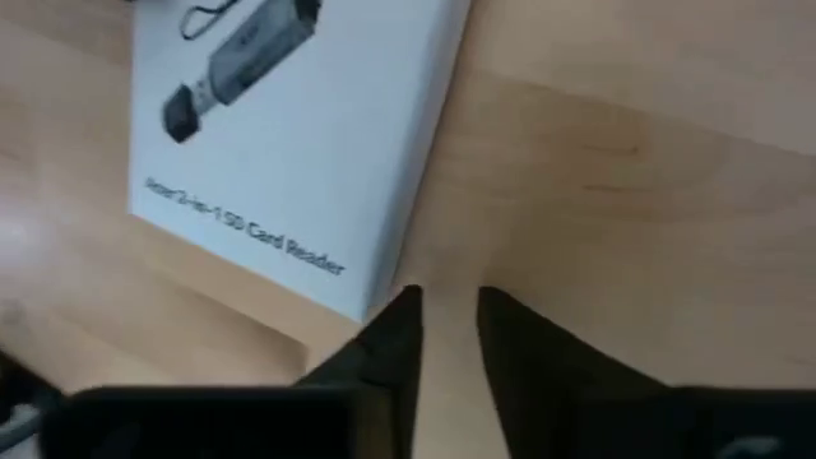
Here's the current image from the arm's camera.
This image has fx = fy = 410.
Prompt: Distance between end-effector fingertips and the box at (293,153) (millimetres)?
Response: About 55 millimeters

